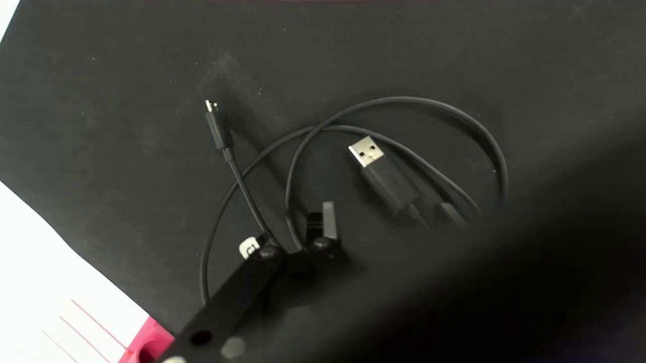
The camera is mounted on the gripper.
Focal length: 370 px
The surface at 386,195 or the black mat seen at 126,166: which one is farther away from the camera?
The black mat seen at 126,166

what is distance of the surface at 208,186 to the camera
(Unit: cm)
21.1 centimeters

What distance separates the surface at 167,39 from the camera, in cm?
18.5 centimeters

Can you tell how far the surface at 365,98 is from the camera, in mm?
176 millimeters

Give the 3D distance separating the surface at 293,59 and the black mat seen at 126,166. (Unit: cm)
12.1 centimeters

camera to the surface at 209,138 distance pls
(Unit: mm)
200 millimeters

